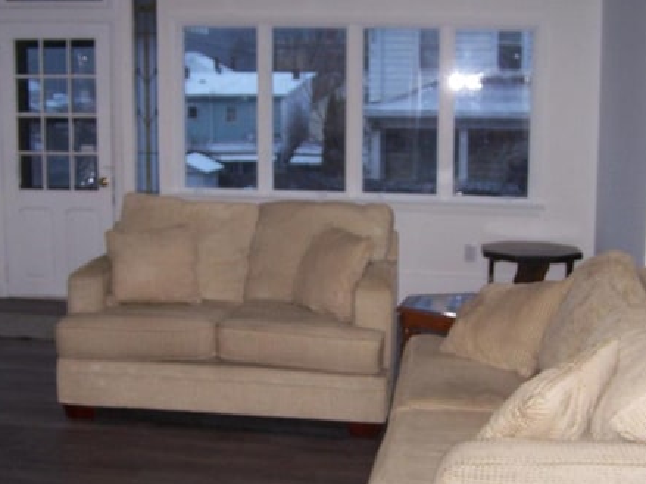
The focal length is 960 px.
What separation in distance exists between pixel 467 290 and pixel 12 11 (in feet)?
12.5

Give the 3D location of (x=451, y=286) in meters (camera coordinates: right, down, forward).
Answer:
(0.92, 0.32, 6.89)

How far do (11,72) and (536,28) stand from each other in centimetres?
376

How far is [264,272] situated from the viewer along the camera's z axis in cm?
485

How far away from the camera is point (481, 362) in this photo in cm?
376

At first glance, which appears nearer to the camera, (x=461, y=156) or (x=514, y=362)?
(x=514, y=362)

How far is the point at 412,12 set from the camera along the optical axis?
6.73 meters

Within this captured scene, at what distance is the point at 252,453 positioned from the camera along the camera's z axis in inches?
160

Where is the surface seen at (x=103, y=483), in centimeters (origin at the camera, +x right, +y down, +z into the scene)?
(-85, 94, 374)

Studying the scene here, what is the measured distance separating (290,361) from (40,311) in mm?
3027

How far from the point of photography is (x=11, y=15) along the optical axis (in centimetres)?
698

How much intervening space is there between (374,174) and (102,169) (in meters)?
1.98

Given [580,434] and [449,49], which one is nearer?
[580,434]

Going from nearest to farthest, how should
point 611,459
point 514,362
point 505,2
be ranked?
point 611,459 → point 514,362 → point 505,2

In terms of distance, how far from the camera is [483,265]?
6.86 m

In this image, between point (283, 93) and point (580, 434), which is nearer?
point (580, 434)

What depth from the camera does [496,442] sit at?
2333mm

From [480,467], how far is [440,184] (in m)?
4.80

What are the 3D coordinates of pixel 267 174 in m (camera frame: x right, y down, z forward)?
(-0.41, -0.50, 7.13)

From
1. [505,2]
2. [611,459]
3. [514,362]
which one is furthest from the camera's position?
[505,2]

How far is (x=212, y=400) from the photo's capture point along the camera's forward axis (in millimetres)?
4341

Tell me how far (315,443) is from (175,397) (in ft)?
2.22

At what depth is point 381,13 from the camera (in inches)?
266
